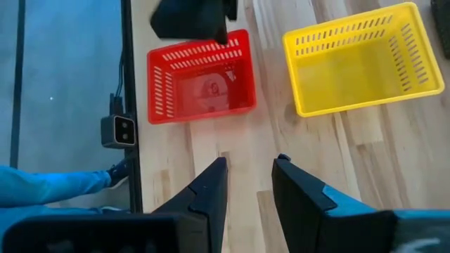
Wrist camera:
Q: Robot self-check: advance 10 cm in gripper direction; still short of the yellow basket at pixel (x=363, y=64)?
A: Yes
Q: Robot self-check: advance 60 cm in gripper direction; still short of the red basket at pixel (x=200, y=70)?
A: No
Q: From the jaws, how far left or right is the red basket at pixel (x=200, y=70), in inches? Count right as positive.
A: -2.2
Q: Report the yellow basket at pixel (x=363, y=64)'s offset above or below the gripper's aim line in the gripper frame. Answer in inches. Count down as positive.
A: -1.1
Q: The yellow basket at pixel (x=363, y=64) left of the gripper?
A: No
